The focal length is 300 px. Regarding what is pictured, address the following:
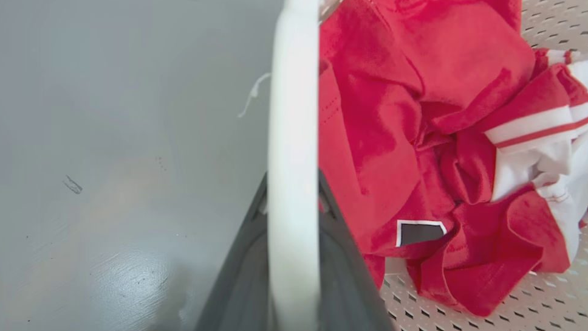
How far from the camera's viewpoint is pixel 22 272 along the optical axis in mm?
313

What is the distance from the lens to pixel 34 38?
0.975 feet

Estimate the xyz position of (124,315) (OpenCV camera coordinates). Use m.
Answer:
(-0.206, 0.183, 0.351)

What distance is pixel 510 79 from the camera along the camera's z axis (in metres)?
0.157

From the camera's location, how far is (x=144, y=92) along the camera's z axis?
33.5cm

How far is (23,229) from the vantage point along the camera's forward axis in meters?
0.309

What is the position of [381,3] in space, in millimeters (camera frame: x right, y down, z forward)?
(40, -74, 134)

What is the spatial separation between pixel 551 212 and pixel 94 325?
46.5 cm

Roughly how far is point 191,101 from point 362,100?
0.267 m

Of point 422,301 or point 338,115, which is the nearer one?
point 338,115

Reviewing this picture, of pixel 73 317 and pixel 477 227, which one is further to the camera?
pixel 73 317

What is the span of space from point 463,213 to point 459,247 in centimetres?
2.3

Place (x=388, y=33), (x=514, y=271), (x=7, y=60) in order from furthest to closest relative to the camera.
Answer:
(x=7, y=60) > (x=514, y=271) > (x=388, y=33)

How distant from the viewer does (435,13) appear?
14.3 centimetres

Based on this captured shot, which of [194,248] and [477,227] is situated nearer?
[477,227]

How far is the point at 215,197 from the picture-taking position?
362 millimetres

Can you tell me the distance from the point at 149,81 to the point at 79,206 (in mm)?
163

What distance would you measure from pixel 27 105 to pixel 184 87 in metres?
0.168

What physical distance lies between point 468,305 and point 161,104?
1.140ft

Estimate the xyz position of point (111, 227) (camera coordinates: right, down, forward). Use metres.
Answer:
(-0.213, 0.073, 0.337)

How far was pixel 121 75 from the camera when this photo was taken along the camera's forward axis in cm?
32.6

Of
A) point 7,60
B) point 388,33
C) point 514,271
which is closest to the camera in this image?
point 388,33

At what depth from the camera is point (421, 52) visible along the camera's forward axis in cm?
14.0
